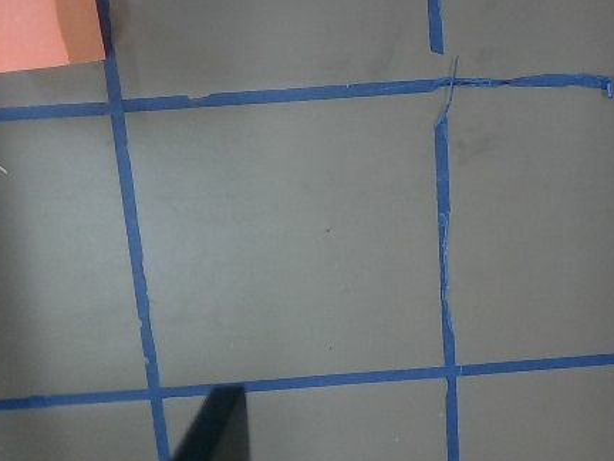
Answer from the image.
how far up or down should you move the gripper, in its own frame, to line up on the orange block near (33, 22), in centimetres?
up 11.8cm
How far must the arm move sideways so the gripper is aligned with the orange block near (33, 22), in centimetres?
left 24.6cm
